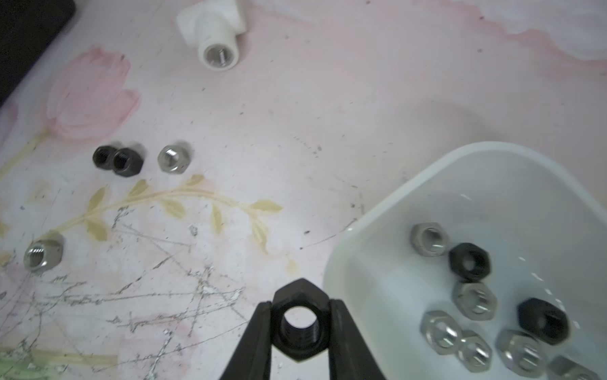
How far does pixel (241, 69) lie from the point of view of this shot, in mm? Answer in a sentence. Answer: The distance between the lens and pixel (241, 69) is 243 millimeters.
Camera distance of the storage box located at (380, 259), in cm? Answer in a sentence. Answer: Looking through the camera, the storage box located at (380, 259) is about 19.4 centimeters away.
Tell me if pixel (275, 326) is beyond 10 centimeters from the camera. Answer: nope
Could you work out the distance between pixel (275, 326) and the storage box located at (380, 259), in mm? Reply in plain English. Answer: Straight-line distance, pixel (275, 326) to the storage box located at (380, 259): 132 millimeters.
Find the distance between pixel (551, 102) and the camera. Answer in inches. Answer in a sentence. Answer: Pixel (551, 102) appears at a camera distance of 8.3 inches.
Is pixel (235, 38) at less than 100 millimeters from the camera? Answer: nope
